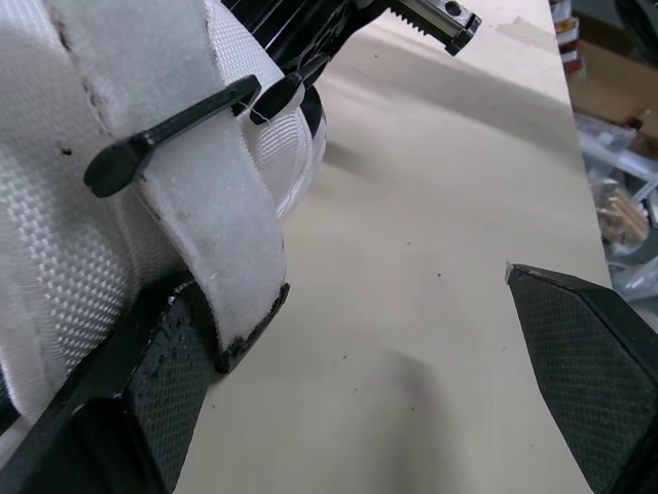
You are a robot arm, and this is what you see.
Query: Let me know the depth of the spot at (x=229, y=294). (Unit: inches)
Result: The camera is 3.0 in from the spot at (x=229, y=294).
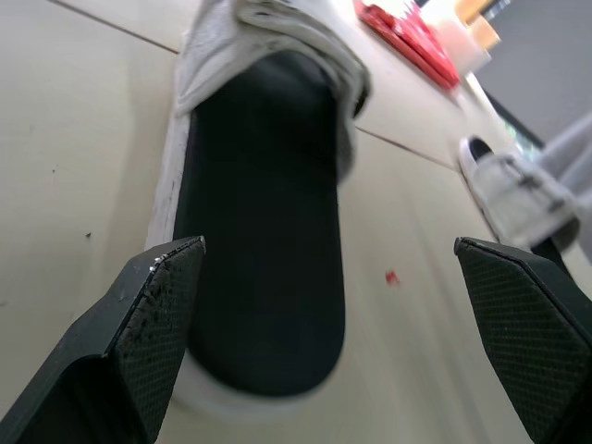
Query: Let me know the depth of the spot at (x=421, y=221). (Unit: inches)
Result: The camera is 11.2 in from the spot at (x=421, y=221).
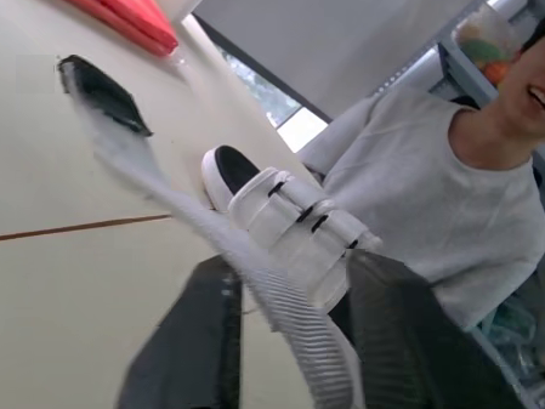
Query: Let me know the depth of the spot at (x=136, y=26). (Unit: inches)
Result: The camera is 16.5 in from the spot at (x=136, y=26).
